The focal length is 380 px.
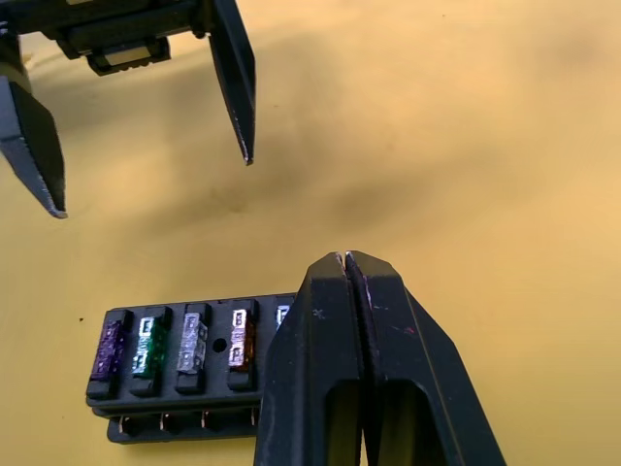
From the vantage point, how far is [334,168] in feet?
0.68

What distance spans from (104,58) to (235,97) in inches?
2.97

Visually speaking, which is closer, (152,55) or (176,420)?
(176,420)

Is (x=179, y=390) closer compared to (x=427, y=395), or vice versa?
(x=427, y=395)

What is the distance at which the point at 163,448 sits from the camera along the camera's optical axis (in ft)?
0.47

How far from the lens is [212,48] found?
15.8 centimetres

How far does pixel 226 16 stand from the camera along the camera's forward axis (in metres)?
0.16

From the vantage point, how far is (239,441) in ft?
0.47

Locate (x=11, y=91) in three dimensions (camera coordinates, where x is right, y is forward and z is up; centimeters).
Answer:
(-10.4, 13.0, 4.8)

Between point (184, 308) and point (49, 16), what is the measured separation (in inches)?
5.18

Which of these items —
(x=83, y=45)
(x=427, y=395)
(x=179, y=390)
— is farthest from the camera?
(x=83, y=45)

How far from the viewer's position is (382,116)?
22.7cm

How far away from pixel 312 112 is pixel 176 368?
168 millimetres

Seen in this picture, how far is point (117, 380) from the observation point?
13.1 centimetres

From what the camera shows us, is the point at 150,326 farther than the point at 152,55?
No

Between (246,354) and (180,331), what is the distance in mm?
29

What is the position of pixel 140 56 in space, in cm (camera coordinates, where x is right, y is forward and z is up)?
(-8.3, 18.2, 8.4)

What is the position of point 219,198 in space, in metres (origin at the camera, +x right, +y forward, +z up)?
(-0.049, 0.203, 0.017)

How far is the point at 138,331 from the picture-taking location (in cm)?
14.0

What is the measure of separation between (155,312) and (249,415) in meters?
0.05

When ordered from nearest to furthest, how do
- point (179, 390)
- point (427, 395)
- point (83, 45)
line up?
point (427, 395)
point (179, 390)
point (83, 45)

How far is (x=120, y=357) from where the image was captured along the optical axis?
0.14 m

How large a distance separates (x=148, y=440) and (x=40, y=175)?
0.330ft
